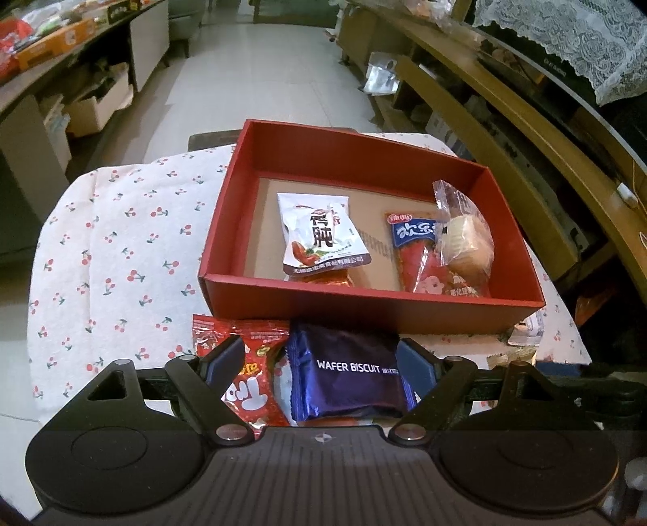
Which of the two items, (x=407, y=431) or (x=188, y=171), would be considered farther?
(x=188, y=171)

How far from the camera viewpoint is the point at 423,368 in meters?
0.11

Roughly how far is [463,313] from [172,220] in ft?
0.91

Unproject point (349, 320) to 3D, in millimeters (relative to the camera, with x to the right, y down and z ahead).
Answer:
(20, 34, 218)

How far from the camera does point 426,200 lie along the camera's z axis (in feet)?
1.15

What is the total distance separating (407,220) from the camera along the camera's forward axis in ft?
0.99

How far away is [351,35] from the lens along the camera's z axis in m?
1.07

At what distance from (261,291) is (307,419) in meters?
0.08

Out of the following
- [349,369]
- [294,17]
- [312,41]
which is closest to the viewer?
[349,369]

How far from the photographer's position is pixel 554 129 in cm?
38.9

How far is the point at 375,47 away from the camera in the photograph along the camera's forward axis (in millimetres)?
932

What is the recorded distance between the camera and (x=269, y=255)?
0.27 m

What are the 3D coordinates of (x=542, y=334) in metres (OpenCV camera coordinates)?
(0.246, 0.068, 0.269)

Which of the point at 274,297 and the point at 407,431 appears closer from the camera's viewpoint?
the point at 407,431

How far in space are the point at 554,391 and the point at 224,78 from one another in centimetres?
138.3

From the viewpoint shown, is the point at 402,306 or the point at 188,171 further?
the point at 188,171

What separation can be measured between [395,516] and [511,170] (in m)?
0.51

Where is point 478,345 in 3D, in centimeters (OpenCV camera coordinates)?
(15.2, 7.0, 26.1)

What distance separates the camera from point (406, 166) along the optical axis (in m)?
0.32

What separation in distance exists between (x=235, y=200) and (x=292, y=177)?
100 millimetres

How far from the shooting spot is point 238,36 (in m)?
1.46

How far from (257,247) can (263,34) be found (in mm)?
2012

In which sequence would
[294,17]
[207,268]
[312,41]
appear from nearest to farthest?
[207,268] → [312,41] → [294,17]
